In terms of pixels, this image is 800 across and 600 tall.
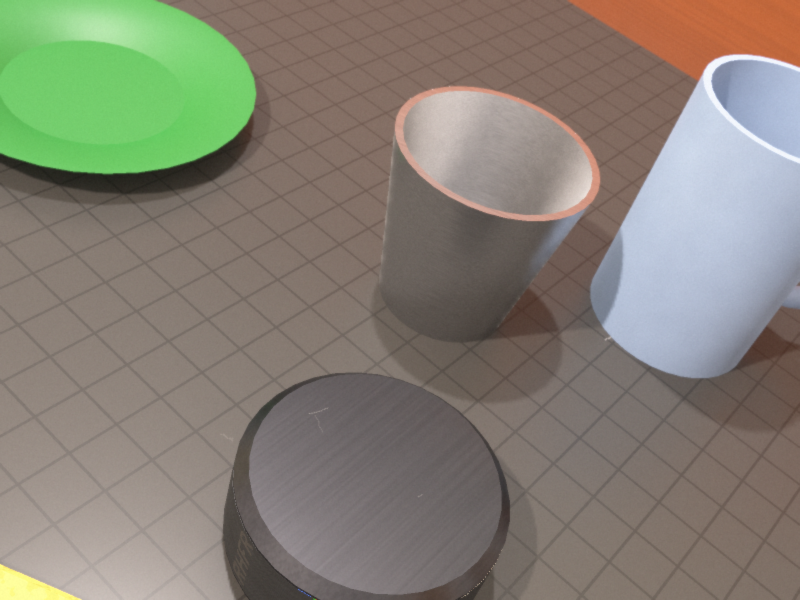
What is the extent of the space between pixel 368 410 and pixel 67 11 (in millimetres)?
277

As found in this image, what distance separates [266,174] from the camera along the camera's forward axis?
425 mm

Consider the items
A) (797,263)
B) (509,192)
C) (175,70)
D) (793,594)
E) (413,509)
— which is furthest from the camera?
(175,70)

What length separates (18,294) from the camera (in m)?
0.344

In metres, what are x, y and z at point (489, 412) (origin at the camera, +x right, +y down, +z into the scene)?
(0.034, 0.042, 0.359)

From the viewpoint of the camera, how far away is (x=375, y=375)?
1.021ft

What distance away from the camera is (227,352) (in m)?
0.348

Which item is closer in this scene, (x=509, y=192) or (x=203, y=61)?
(x=509, y=192)

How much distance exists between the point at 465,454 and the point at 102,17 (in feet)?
0.973

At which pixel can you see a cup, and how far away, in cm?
(460, 241), 33.2 cm

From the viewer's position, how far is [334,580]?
0.843ft

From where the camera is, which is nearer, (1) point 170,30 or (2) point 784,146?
(2) point 784,146

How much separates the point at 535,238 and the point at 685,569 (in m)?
0.126

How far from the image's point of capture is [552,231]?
1.088ft

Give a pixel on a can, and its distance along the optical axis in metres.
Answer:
(363, 495), 0.278 metres

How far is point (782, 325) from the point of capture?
43.9 cm

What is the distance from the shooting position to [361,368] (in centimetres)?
35.9

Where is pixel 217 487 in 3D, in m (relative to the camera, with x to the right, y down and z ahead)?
(-0.059, 0.061, 0.308)

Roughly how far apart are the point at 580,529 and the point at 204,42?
0.290 metres
